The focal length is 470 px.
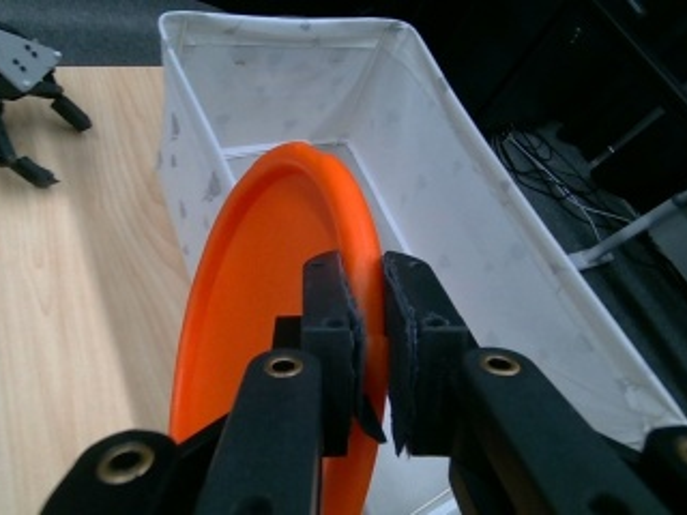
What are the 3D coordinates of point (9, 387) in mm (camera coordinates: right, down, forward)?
(-277, 108, 373)

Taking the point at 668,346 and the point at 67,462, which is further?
the point at 668,346

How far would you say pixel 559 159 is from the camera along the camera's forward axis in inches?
87.96

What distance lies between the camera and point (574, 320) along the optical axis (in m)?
0.431

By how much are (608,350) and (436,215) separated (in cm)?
22.3

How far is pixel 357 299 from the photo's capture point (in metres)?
0.106

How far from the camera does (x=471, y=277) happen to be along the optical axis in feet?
1.716

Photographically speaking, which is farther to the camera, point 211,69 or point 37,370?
point 211,69

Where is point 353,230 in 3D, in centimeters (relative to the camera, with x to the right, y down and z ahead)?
(0.2, -0.7, 12.5)

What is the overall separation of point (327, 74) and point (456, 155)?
175 mm

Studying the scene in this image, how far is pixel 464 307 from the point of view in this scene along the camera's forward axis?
1.771 feet

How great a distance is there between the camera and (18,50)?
0.411 metres

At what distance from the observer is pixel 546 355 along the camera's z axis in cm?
46.2

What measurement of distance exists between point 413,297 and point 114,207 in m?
0.476

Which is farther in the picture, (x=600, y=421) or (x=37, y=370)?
(x=600, y=421)

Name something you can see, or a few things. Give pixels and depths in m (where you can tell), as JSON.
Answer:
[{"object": "bin", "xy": [471, 202], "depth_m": 0.501}, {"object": "plate", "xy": [267, 322]}]

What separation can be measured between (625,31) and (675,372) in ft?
4.248

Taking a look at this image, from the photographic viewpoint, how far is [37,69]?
431mm
